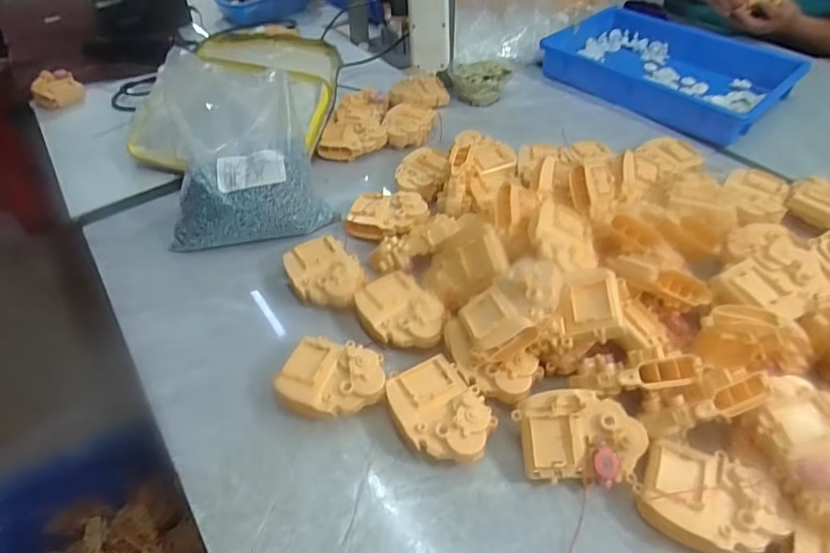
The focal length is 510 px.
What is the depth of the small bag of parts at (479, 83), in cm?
86.2
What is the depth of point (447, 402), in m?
0.427
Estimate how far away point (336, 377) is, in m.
0.452
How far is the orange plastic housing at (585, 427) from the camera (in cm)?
41.3
